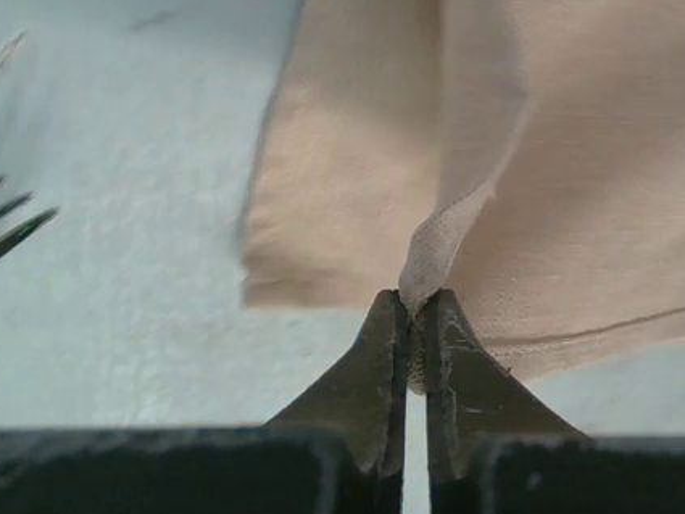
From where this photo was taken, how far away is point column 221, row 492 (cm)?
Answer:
About 3.4 cm.
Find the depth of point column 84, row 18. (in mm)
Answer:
It's roughly 155 mm from the lens.
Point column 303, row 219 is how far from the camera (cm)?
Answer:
19.6 cm from the camera.
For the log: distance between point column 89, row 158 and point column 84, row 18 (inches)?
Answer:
Somewhere around 1.3 in.
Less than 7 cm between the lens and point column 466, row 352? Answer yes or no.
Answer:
No
